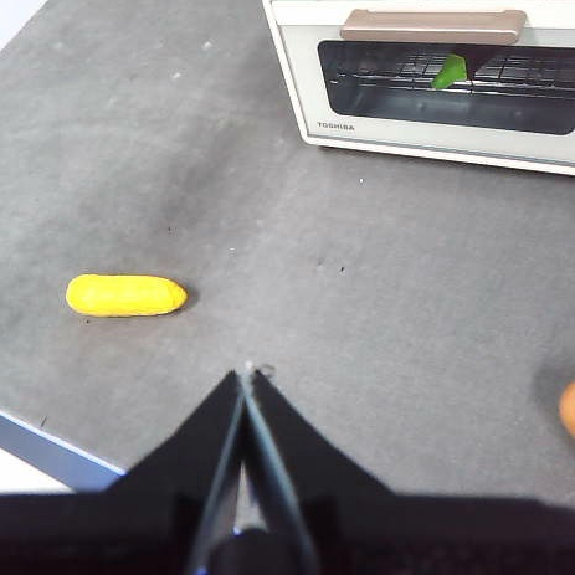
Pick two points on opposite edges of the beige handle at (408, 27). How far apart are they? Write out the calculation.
Physical size ≈ 12.9 cm
Edge pixels: (343, 27), (522, 27)
Size in the image = 522 - 343 = 179 px
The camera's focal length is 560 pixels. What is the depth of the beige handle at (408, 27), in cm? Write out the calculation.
Distance from the camera = focal length * physical size / size in the image = 560 * 12.9 / 179 = 40.4 cm
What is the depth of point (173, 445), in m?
0.09
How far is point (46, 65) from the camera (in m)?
0.93
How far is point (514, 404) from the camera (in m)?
0.44
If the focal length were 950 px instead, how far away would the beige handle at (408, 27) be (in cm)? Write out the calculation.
Distance from the camera = focal length * physical size / size in the image = 950 * 12.9 / 179 = 68.5 cm
